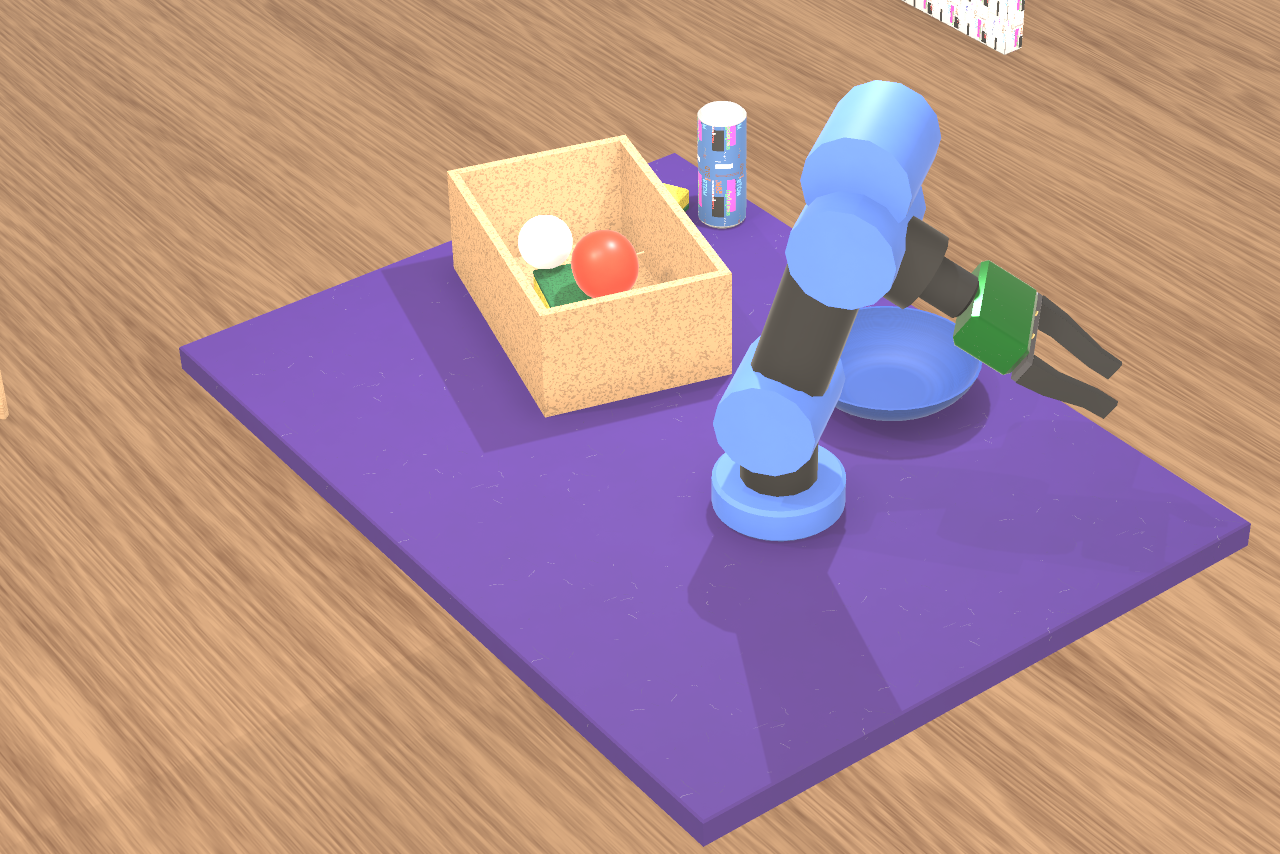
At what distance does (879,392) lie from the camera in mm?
2626

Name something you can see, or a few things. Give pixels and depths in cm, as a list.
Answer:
- bowl (903, 365): 266.3 cm
- can (722, 164): 284.2 cm

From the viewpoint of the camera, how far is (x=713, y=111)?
2.833 m

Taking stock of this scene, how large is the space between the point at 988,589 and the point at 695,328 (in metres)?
0.428

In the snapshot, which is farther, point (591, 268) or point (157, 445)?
point (157, 445)

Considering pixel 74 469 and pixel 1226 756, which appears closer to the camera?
pixel 1226 756

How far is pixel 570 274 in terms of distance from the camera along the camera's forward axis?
2744 mm

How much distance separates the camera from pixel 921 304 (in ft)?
14.253

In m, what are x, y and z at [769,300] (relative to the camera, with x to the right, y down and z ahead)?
(0.136, -0.133, 2.774)

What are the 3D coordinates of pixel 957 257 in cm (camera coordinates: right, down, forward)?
(53.7, -28.7, 446.0)

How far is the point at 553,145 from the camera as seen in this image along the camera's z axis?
15.736 feet

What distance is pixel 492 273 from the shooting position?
2.681 metres

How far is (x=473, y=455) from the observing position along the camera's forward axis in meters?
2.560

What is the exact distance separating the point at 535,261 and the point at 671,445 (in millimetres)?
287

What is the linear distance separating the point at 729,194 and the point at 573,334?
37.7 cm

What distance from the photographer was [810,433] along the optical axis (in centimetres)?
236.4

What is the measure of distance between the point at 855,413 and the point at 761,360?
0.710 feet

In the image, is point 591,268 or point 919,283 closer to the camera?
point 919,283
